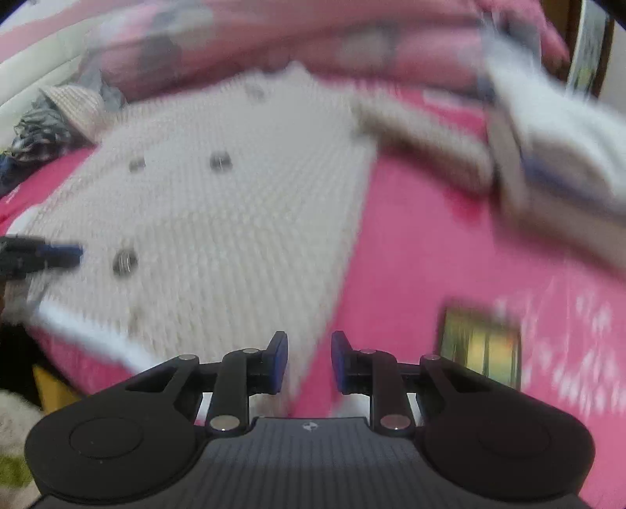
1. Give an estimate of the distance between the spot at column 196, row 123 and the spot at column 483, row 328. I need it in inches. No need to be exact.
20 inches
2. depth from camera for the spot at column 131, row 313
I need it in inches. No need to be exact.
8 inches
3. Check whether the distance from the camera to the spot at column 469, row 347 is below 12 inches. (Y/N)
Y
